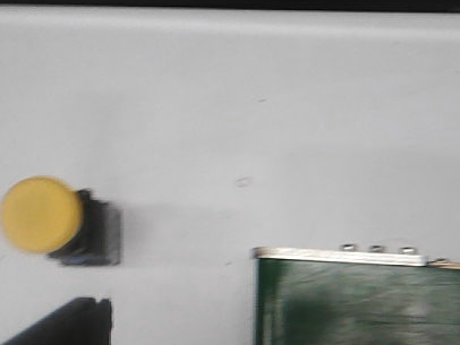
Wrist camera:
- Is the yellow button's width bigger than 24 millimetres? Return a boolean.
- True
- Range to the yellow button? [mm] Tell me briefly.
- Approximately 261 millimetres.
